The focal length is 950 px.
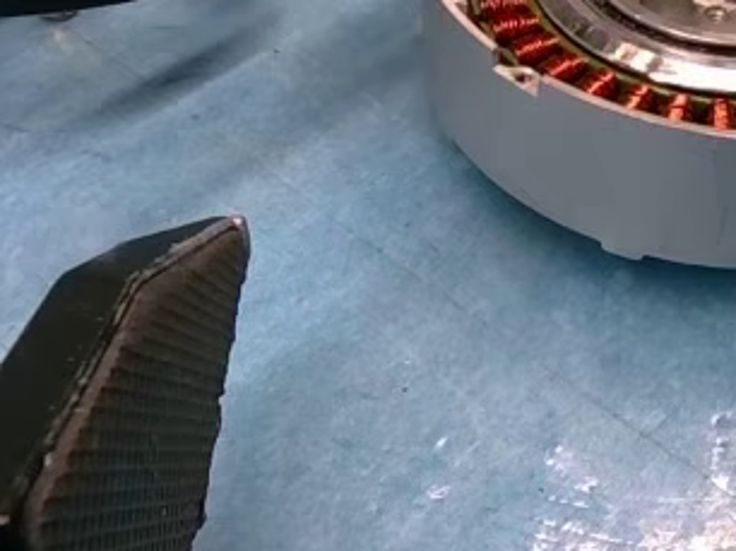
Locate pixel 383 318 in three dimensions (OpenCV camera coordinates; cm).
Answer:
(0.2, 0.6, 12.9)

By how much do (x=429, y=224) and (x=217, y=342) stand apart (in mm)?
50

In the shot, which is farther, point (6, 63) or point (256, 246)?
point (6, 63)

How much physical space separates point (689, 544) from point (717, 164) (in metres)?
0.044

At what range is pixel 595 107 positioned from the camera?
0.361ft

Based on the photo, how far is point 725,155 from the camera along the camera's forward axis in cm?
10.6

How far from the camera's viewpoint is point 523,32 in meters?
0.131

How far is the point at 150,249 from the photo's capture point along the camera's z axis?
8.8 centimetres

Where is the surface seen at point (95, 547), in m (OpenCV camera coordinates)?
(-0.019, 0.019, 0.071)

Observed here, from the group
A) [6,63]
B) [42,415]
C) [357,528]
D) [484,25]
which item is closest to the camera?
[42,415]

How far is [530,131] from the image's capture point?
12.0 cm

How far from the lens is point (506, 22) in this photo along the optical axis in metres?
0.132

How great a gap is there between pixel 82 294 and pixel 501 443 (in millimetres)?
57

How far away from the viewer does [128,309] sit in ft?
0.253

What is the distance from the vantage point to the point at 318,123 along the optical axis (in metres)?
0.155

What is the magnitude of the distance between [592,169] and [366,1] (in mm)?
77

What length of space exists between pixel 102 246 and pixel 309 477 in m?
0.049

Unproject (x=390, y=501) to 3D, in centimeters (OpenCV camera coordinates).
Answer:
(0.3, 2.6, 11.3)

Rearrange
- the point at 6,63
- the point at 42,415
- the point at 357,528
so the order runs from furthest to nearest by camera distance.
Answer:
the point at 6,63
the point at 357,528
the point at 42,415

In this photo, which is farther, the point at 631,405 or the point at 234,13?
the point at 234,13

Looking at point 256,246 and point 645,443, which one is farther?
point 256,246

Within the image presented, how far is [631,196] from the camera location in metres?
0.117

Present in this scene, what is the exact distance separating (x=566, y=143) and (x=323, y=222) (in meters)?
0.041
